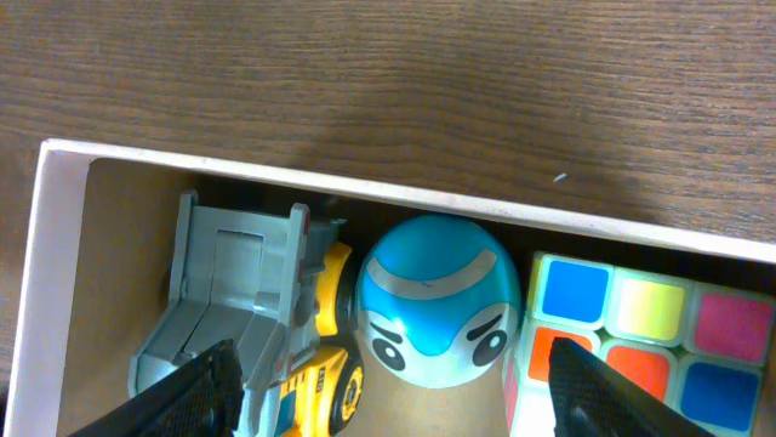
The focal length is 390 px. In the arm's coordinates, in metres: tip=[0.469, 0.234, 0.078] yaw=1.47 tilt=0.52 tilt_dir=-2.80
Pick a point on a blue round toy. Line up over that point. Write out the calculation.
Blue round toy: pixel (438, 287)
Where the gripper would land: (404, 335)
Offset right in the image ≈ 0.010 m
Offset up in the image ≈ 0.015 m
Image right, in the arm's axes = (cos(yaw), sin(yaw)) = (cos(1.47), sin(1.47)) = (0.101, 0.995)
Image up, in the arm's axes = (-sin(yaw), cos(yaw)) = (-0.995, 0.101)
Move = offset right × image right + offset up × image up = 0.010 × (0.101, 0.995) + 0.015 × (-0.995, 0.101) = (-0.014, 0.011) m
Target = tip + move = (0.469, 0.234) + (-0.014, 0.011) = (0.455, 0.245) m
Distance to move = √((-0.014)² + 0.011²) = 0.018 m
Lined up to begin with (within 0.02 m)? 0.018 < 0.02, so yes
